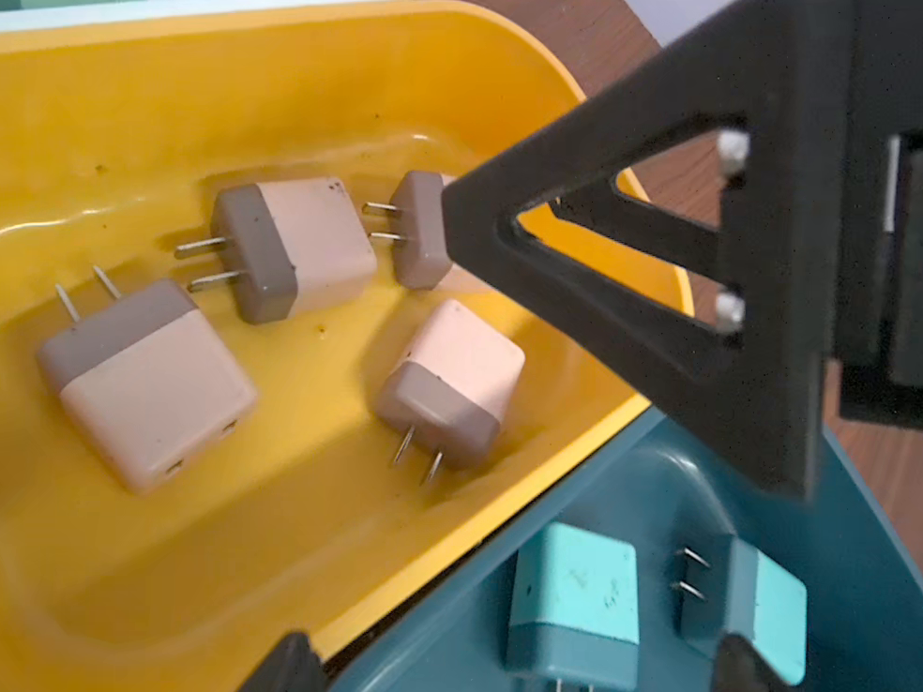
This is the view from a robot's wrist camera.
Operator: What is the depth gap between the gripper fingertips and the dark teal tray located at (901, 610), along the approach direction only? In inches, please. Roughly is fine. Return JSON.
Robot: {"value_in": 4}
Operator: What is the depth gap between the gripper fingertips and the teal-blue plug located at (573, 601), along the approach direction only? In inches, please. Roughly is fine. Return JSON.
Robot: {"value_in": 3}
Operator: Tell me which way, left or right, the TCP should go for the dark teal tray located at (901, 610). Return JSON.
Robot: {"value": "right"}
Operator: Left or right: which way must the jaws travel to line up with the teal-blue plug located at (573, 601)? Return JSON.
Robot: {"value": "right"}
